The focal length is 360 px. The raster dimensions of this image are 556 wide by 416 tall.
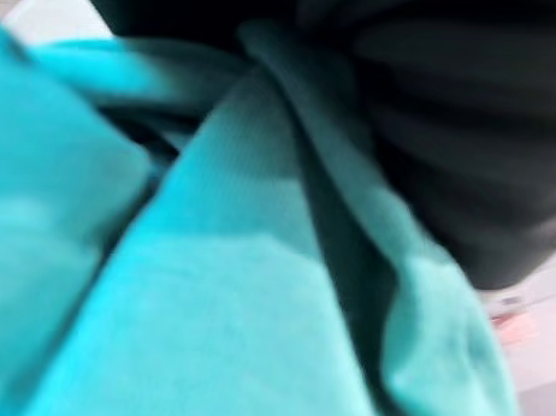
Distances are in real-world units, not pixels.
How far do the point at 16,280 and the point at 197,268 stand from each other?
28 mm

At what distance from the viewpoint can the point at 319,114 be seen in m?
0.073

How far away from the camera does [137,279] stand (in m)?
0.061

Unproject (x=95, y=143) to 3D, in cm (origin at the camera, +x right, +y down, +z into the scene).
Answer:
(-3.3, -1.2, 6.7)

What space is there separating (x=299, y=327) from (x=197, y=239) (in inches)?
0.92

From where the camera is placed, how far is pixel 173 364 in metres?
0.056

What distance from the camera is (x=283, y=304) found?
6.2 cm

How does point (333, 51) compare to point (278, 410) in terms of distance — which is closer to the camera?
point (278, 410)

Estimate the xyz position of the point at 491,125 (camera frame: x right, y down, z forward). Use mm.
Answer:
(39, -15, 67)

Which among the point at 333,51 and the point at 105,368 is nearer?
the point at 105,368

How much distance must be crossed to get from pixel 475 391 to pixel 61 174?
0.086 metres

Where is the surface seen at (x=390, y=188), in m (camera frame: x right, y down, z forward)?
(0.024, -0.004, 0.076)

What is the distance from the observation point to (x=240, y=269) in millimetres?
64

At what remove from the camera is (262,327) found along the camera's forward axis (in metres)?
0.060

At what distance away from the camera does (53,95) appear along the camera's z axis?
6.7cm

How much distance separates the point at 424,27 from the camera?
61 millimetres

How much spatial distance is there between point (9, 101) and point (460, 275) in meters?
0.092

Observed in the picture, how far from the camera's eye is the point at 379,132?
0.077 m

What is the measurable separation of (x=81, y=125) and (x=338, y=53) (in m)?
0.053
